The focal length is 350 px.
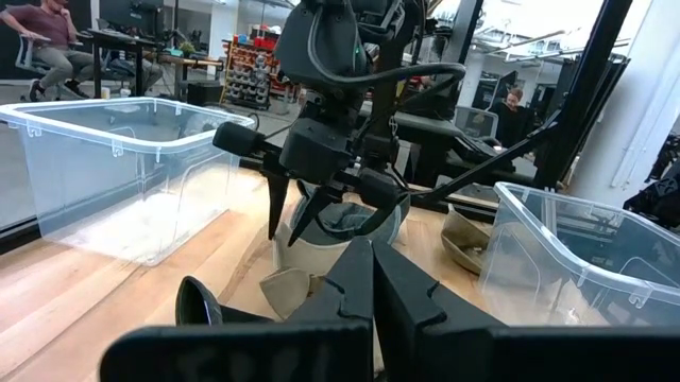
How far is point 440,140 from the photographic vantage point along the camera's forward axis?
2.977 feet

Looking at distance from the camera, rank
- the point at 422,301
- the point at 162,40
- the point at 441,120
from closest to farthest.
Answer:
the point at 422,301 < the point at 441,120 < the point at 162,40

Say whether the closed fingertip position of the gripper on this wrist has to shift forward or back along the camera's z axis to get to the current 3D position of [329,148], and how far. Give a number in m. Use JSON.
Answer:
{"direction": "forward", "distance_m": 0.167}

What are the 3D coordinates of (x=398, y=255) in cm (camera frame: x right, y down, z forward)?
(1.5, 1.6, 9.0)

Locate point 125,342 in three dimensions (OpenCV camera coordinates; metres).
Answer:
(-0.023, 0.015, 0.036)

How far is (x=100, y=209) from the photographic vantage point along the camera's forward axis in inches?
14.06

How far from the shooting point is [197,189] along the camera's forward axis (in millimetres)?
417

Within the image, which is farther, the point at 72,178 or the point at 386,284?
the point at 72,178

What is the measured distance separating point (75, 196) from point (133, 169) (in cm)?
8.2

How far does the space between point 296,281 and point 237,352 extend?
30.2 cm

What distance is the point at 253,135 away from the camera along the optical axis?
330 mm

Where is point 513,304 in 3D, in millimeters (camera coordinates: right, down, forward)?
(197, 126, 394)

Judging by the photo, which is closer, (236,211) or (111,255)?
(111,255)

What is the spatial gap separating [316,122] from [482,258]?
1.196 feet

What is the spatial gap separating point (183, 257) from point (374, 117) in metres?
0.42

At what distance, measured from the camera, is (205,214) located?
472mm

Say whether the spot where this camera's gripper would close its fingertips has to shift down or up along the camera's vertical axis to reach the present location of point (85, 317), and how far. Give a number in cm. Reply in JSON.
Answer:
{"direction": "down", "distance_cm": 9.0}

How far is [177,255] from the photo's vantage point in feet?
1.36

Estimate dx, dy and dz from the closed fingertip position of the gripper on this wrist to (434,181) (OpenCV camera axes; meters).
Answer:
(0.246, -0.054, 0.857)

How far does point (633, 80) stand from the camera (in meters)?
2.22

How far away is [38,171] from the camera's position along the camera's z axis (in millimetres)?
344

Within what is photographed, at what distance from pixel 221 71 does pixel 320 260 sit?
12.093ft

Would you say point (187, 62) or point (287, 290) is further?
point (187, 62)

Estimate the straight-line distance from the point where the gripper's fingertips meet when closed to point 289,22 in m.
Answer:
0.21

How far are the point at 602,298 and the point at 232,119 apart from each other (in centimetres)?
49.2

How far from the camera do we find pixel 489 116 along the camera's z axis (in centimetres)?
203.8

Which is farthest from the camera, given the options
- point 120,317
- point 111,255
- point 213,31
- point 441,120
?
point 213,31
